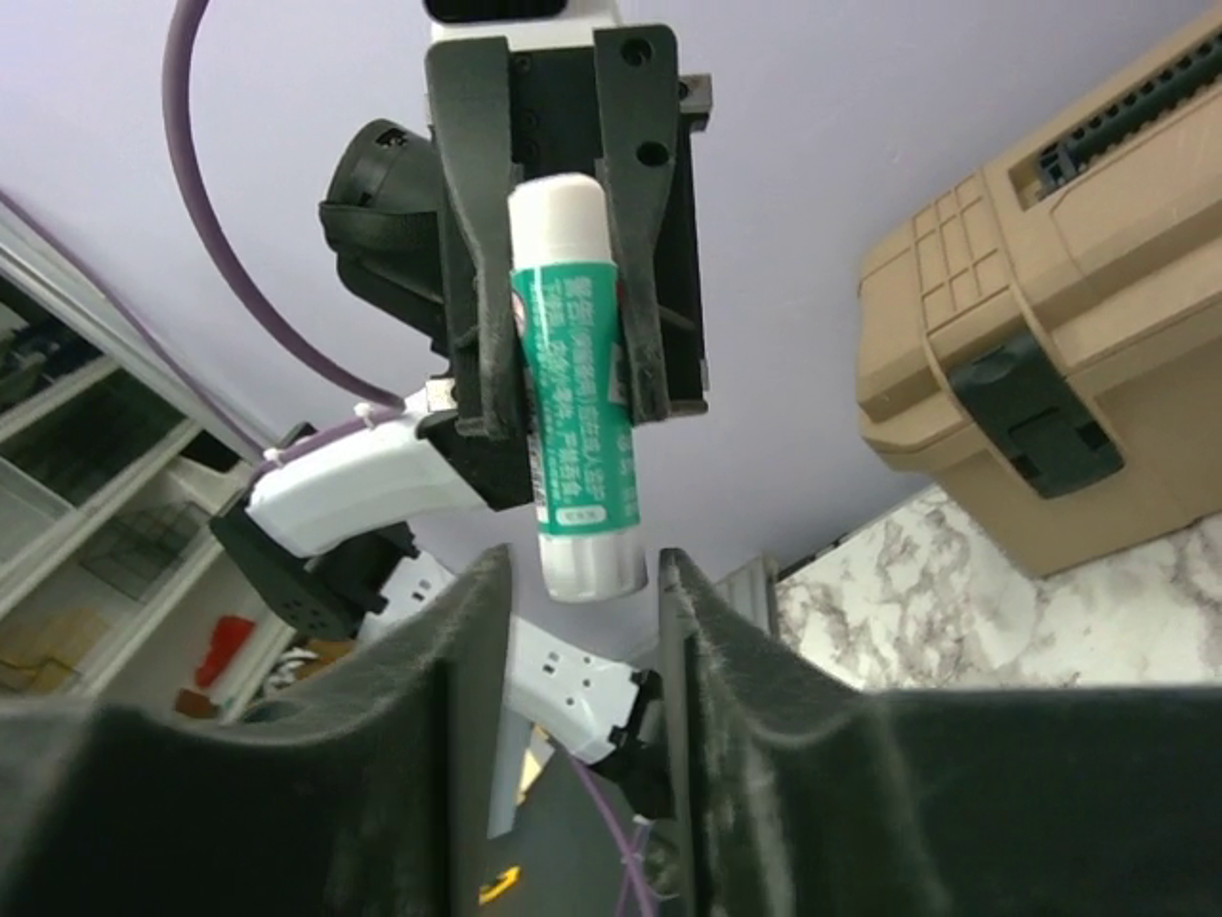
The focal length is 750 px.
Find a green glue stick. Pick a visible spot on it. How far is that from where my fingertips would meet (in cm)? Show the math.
Where the fingertips would meet: at (587, 562), depth ≈ 14.9 cm
Green glue stick: at (566, 277), depth ≈ 12.7 cm
Forward = object depth − fingertip depth = 12.7 − 14.9 = -2.2 cm
Right of the fingertips ≈ -0.3 cm
Down from the fingertips ≈ -5.1 cm
Straight-line distance = √(forward² + right² + down²) = √((-2.2)² + (-0.3)² + (-5.1)²) = 5.6 cm
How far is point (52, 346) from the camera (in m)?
2.477
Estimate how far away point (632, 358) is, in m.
0.131
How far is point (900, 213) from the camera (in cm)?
61.9
